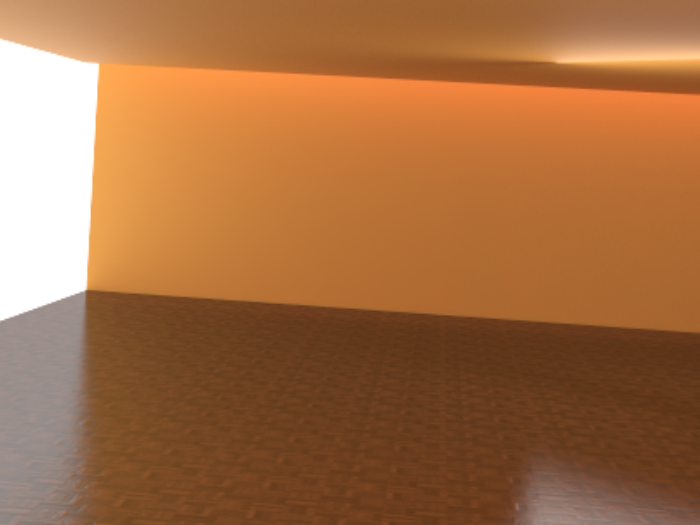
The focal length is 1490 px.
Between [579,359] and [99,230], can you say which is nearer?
[579,359]

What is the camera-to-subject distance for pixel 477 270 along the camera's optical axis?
439 inches

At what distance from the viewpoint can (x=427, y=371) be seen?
814cm

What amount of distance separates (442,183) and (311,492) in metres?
6.26

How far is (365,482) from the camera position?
17.3 feet

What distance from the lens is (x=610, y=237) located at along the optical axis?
36.3 ft

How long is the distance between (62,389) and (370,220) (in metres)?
4.73

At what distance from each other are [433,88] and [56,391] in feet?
16.9

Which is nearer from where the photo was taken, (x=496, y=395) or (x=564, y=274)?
(x=496, y=395)

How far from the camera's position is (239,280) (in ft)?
36.9

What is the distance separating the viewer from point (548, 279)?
11115mm

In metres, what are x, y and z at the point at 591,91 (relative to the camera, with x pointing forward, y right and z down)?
(11.01, 1.77, -1.26)

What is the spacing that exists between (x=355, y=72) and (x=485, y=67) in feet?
4.97

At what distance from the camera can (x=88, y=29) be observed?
7546 mm

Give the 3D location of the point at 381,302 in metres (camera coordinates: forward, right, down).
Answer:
(11.20, 0.23, 0.30)

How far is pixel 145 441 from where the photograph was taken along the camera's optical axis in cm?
571

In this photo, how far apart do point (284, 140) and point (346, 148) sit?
18.6 inches

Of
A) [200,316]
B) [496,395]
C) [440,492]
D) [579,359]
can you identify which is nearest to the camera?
[440,492]

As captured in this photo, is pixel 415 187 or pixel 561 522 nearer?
pixel 561 522

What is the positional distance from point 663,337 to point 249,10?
17.8ft

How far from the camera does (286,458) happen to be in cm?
559

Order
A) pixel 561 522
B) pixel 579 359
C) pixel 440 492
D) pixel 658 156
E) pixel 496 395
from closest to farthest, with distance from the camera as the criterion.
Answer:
pixel 561 522, pixel 440 492, pixel 496 395, pixel 579 359, pixel 658 156

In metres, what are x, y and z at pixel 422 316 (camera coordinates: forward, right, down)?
(11.00, 0.52, 0.39)
